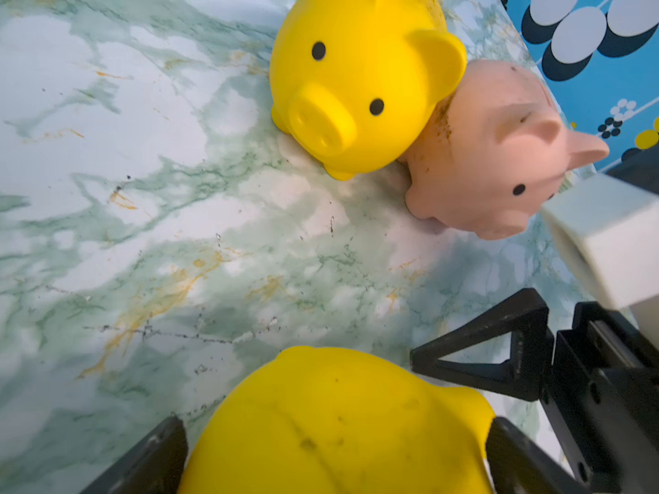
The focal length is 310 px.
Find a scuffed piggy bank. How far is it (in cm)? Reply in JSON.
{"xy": [368, 60], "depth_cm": 14.4}
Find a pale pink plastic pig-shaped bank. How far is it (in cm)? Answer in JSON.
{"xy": [494, 152], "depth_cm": 18.6}
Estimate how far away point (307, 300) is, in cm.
18.3
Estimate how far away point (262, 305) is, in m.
0.169
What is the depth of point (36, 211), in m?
0.134
